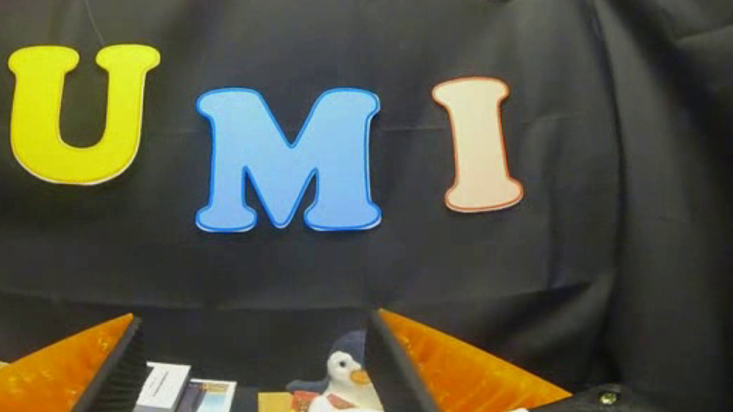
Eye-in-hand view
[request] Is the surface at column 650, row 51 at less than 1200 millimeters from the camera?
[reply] yes
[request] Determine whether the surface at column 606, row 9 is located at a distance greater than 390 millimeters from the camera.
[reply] yes
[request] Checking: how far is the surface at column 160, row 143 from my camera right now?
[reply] Its depth is about 818 millimeters.
